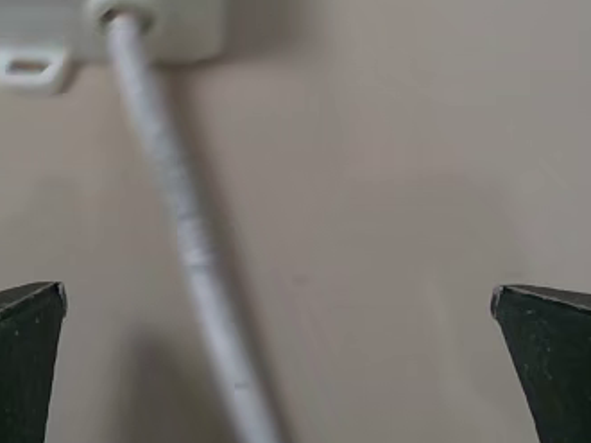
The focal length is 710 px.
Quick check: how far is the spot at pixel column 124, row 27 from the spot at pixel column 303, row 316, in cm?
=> The distance from the spot at pixel column 124, row 27 to the spot at pixel column 303, row 316 is 7.0 centimeters.
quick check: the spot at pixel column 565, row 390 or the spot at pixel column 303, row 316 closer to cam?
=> Measured from the camera, the closer of the spot at pixel column 565, row 390 and the spot at pixel column 303, row 316 is the spot at pixel column 565, row 390.
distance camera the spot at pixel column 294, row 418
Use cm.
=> The distance between the lens and the spot at pixel column 294, row 418 is 13.1 centimeters.
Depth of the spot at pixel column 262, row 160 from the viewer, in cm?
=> From the viewpoint of this photo, the spot at pixel column 262, row 160 is 15.4 centimeters away.
